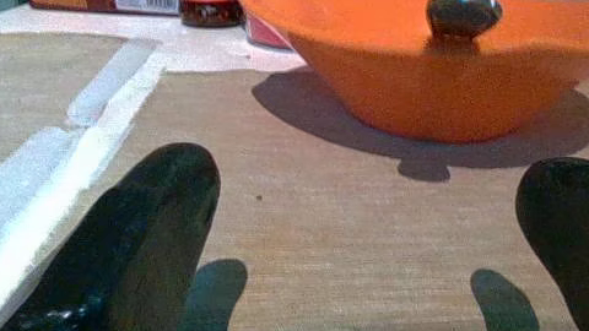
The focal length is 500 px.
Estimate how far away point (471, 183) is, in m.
0.20
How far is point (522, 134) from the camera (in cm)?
24.9
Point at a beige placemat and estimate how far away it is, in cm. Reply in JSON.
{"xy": [400, 313], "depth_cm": 13.2}
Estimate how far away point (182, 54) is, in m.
0.38
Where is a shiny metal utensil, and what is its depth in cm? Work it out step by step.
Pixel: (458, 12)
Edges: (427, 14), (501, 14)
Span in the image = 501 - 427 = 74 px
Physical span ~ 2.0 cm
Distance from the camera = focal length * physical span / span in the image = 500 * 2.0 / 74 = 13.5 cm
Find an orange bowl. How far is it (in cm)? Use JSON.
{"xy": [416, 85], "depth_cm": 18.3}
